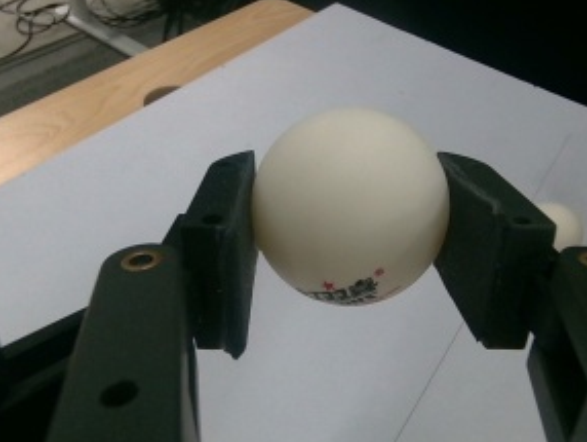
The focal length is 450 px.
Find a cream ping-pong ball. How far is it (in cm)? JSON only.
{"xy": [349, 200], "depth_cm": 9.0}
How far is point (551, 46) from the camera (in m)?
0.871
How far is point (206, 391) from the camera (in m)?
0.225
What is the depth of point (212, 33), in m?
0.512
